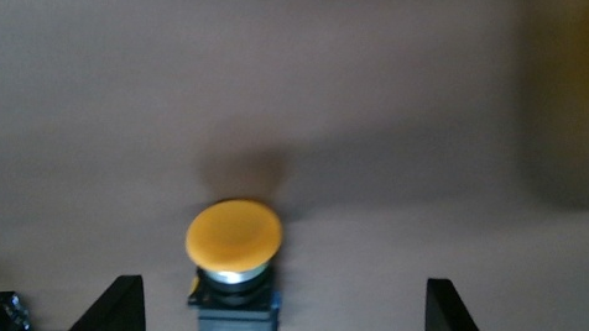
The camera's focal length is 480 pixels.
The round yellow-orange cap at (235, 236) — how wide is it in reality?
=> My estimate is 38mm.
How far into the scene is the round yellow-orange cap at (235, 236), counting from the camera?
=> Somewhere near 196mm.
